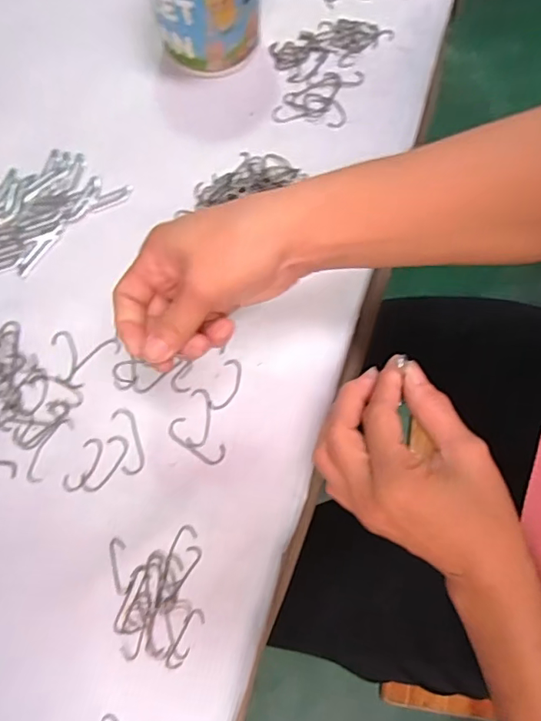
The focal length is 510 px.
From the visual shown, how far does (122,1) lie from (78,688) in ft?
1.78

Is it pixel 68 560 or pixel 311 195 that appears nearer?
pixel 311 195

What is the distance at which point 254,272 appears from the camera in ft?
0.94

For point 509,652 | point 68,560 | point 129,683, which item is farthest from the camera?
point 68,560

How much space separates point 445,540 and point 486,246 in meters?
0.16

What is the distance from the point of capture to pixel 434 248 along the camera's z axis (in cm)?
29.5

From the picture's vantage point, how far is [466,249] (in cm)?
29.6

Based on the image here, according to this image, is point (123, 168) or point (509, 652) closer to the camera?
point (509, 652)

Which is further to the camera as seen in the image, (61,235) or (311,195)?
(61,235)

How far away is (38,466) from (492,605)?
304 mm

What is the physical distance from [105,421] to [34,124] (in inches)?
10.20

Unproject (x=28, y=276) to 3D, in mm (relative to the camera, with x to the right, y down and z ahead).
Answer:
(-182, -56, 412)

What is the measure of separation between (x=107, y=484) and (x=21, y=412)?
0.08 metres

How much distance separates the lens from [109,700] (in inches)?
11.41

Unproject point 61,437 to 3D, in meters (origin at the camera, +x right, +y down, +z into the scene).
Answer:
(-0.148, 0.059, 0.361)

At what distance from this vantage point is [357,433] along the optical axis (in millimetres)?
265

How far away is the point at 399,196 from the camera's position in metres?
0.28

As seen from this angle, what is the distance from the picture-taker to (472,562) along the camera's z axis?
233 mm

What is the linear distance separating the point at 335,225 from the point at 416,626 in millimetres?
308

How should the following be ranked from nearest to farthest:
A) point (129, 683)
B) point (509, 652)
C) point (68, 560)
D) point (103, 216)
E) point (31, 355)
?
point (509, 652) < point (129, 683) < point (68, 560) < point (31, 355) < point (103, 216)

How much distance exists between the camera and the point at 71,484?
34.9 centimetres

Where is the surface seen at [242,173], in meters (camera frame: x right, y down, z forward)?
(-0.021, -0.136, 0.434)

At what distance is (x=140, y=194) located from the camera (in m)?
0.44
